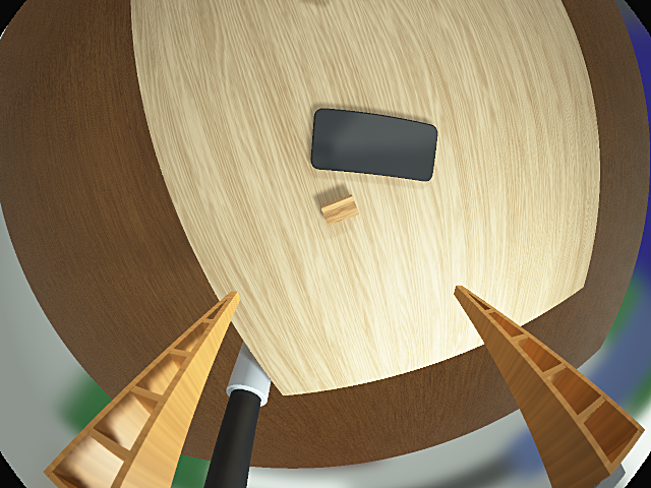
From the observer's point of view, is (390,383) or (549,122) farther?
(390,383)

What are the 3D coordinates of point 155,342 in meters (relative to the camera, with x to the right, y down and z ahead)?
(-1.474, 0.849, 1.593)

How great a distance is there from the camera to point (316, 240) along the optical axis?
306 mm

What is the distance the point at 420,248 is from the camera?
1.021ft

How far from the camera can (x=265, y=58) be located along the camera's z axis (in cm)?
21.9

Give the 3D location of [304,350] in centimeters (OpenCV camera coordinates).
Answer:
(-3.5, 18.0, 38.0)

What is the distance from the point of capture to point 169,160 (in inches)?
10.27

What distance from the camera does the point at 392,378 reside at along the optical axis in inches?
67.51

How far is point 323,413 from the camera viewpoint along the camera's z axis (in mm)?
1920

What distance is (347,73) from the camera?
0.750 feet

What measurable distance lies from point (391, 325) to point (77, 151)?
216.0 centimetres

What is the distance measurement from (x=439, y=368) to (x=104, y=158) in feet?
9.831

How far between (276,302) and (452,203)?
0.933ft

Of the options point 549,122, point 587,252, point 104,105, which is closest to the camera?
point 549,122

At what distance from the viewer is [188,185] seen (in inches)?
10.83

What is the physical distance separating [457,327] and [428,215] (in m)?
0.228

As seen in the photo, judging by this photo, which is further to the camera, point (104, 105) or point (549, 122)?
point (104, 105)
